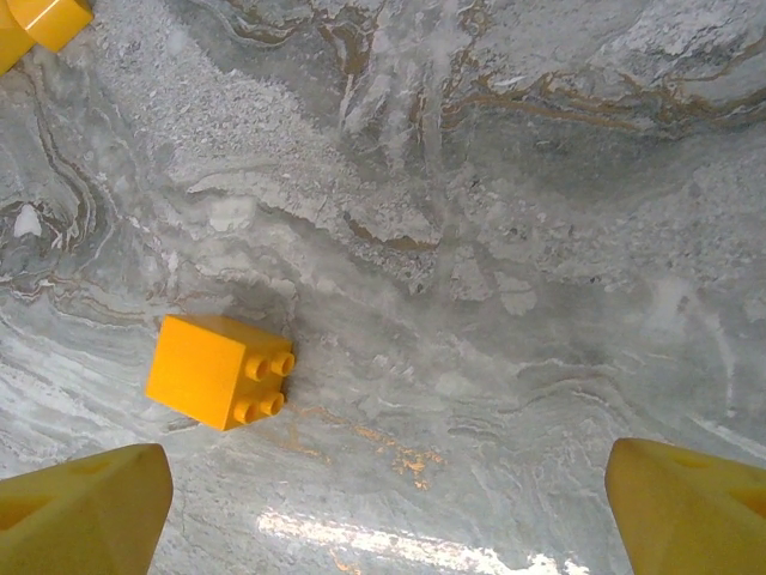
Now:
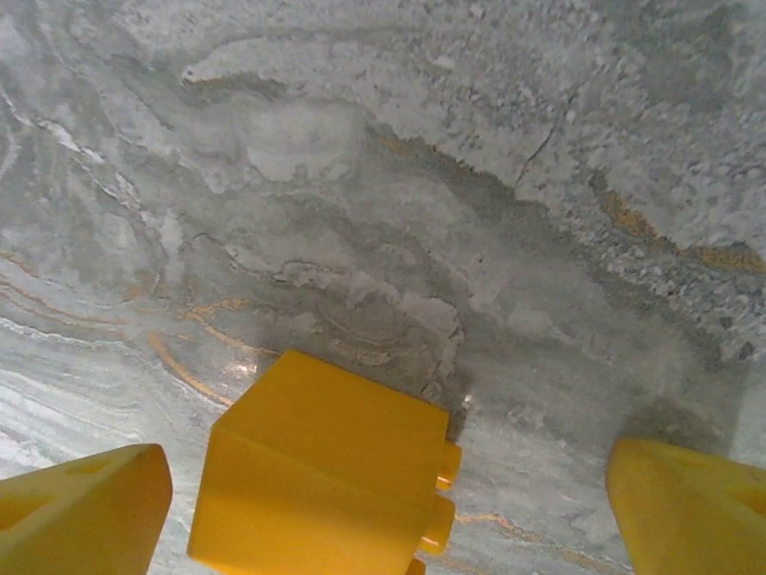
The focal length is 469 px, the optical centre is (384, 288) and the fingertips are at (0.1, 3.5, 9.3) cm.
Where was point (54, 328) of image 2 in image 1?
[109, 321]
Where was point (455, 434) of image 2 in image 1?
[297, 355]
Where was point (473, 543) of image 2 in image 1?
[310, 430]
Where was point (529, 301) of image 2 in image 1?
[325, 275]
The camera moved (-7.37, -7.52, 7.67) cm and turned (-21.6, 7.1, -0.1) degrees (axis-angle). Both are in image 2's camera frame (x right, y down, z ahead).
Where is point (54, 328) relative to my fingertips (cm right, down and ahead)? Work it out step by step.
Match in image 1: (109, 321)
Lens distortion: small
With the camera's turn undone = (109, 321) rotated by (21.6, -7.1, 0.1) degrees = (8, 133)
Shift in y = 133 - 328 = -195 px
Pixels from centre = 133 - 288 = -155 px
Depth = (focal length * move down - pixels from centre * move ahead) / shift = (469 * (-7.52) - (-155) * 7.67) / (-195) = (-3526.88 - (-1188.85)) / (-195) = -2338.03 / (-195) = 12.0 cm
Right of the camera ≈ -8.6 cm
Down from the camera ≈ 1.1 cm
From the fingertips = (right, down, depth) - fingertips = (-8.6, 1.1, 12.0) - (0.1, 3.5, 9.3) = (-8.7, -2.4, 2.7) cm
Is that point where the fingertips would close? no
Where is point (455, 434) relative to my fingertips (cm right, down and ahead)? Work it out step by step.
Match in image 1: (297, 355)
Lens distortion: small
With the camera's turn undone = (297, 355) rotated by (21.6, -7.1, 0.1) degrees = (232, 174)
Shift in y = 174 - 434 = -260 px
Pixels from centre = 174 - 288 = -114 px
Depth = (focal length * move down - pixels from centre * move ahead) / shift = (469 * (-7.52) - (-114) * 7.67) / (-260) = (-3526.88 - (-874.38)) / (-260) = -2652.5 / (-260) = 10.2 cm
Right of the camera = (x - centre x) * depth / focal length = (455 - 384) * 10.2 / 469 = 1.5 cm
Down from the camera = (y - centre y) * depth / focal length = (434 - 288) * 10.2 / 469 = 3.2 cm
From the fingertips = (right, down, depth) - fingertips = (1.5, 3.2, 10.2) - (0.1, 3.5, 9.3) = (1.4, -0.3, 0.9) cm
Is that point where the fingertips would close? maybe
